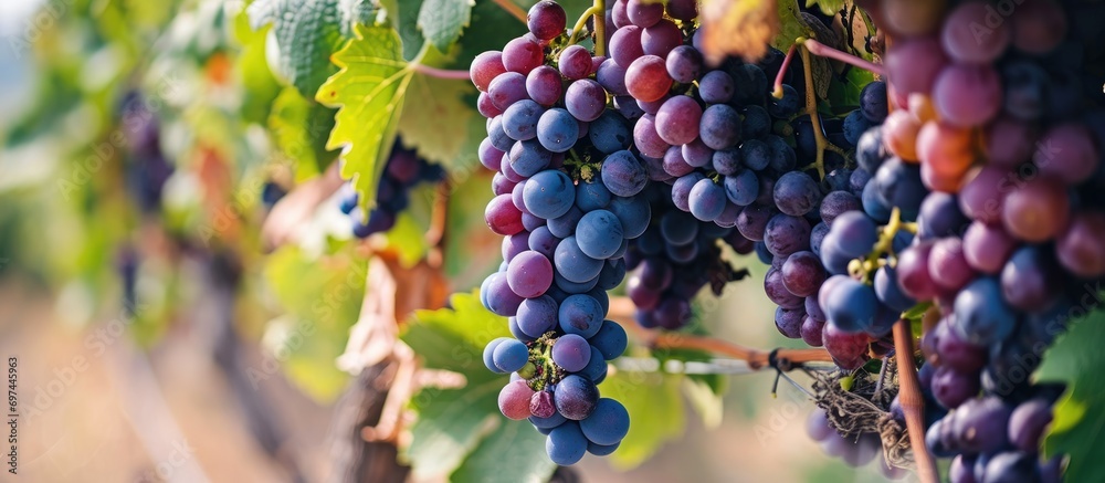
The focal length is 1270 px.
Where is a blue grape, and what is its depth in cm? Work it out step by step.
Location: (982, 313)
Edges: (977, 279), (989, 344)
Apparent span = √((989 - 977)² + (344 - 279)²) = 66 px
Actual span ≈ 1.6 cm
Depth = focal length × actual span / apparent span = 1270 × 1.6 / 66 = 30.8 cm
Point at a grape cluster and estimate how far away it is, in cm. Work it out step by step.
Location: (676, 262)
Edges: (651, 327), (694, 219)
Apparent span = √((694 - 651)² + (327 - 219)²) = 116 px
Actual span ≈ 4.1 cm
Depth = focal length × actual span / apparent span = 1270 × 4.1 / 116 = 44.9 cm
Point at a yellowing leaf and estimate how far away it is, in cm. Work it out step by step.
Location: (366, 105)
Edges: (361, 205), (375, 28)
Apparent span = √((375 - 361)² + (205 - 28)²) = 178 px
Actual span ≈ 6.5 cm
Depth = focal length × actual span / apparent span = 1270 × 6.5 / 178 = 46.4 cm
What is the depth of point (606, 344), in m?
0.38
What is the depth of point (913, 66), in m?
0.31
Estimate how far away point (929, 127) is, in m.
0.31
